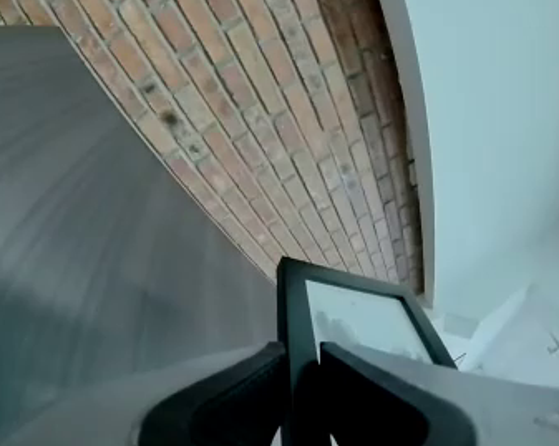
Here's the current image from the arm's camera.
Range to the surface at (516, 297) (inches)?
46.8 inches

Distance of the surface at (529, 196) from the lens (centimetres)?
90.7 centimetres

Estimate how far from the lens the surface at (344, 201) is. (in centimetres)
86.8 centimetres

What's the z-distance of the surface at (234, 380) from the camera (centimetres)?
7.3 centimetres

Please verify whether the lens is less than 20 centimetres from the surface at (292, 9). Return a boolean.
False

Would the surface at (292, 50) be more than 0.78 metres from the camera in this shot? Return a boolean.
False

